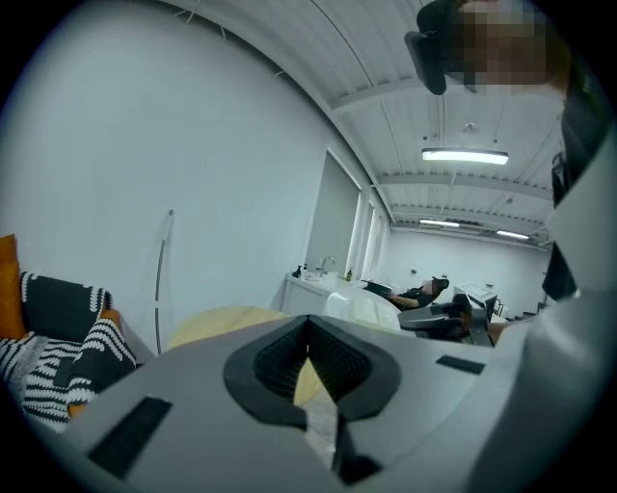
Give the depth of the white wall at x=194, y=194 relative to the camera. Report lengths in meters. ~0.722 meters
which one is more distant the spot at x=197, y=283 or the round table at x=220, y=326 the spot at x=197, y=283
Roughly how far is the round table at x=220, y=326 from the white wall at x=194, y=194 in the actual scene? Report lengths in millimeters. ~764 millimeters
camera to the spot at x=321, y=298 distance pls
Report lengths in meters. ~1.130 meters
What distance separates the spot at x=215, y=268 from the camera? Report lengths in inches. ~34.8 inches
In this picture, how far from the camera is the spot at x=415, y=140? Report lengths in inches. ~61.6 inches
